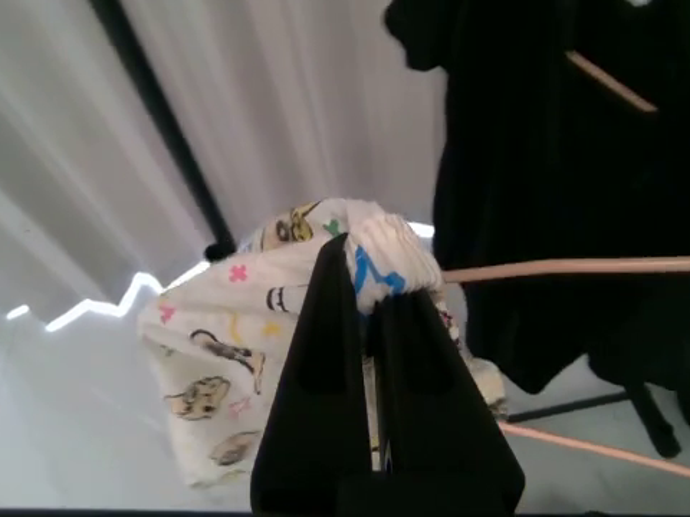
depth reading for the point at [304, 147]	1.21 meters
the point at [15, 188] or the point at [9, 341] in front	The point at [15, 188]
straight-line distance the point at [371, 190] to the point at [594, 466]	0.87 meters
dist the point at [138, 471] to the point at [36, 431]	0.34 meters
